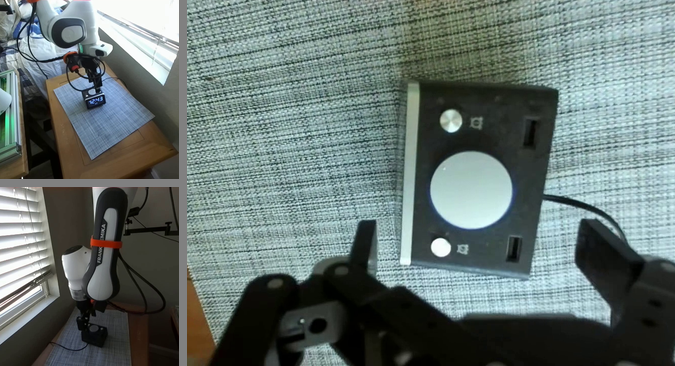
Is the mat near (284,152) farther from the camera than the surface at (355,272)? yes
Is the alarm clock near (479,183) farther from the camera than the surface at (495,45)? no
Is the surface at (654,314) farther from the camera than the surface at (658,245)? no
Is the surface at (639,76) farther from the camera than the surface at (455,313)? no
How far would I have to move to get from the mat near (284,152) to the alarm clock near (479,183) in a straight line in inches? 5.7 in
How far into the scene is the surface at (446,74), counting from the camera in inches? 8.9 in
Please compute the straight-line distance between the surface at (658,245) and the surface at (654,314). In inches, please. 7.1 in
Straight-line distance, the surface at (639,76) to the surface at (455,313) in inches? 7.7 in
